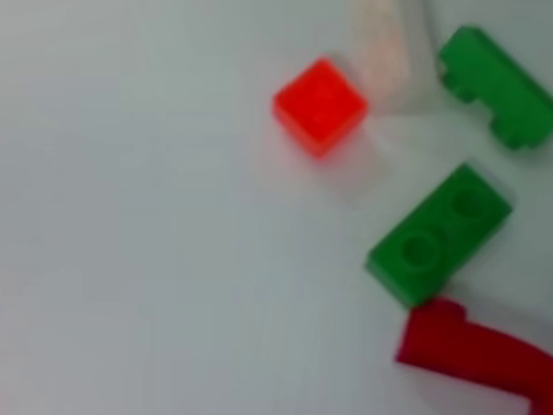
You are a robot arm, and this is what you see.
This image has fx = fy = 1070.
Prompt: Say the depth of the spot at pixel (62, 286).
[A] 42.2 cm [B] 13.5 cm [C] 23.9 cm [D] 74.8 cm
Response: C

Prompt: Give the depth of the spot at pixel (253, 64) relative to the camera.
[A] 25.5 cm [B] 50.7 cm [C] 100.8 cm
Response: A

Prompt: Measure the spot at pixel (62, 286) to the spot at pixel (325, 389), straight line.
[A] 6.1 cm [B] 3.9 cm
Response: A

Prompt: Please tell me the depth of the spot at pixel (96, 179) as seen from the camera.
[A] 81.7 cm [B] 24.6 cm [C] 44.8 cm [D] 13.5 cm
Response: B

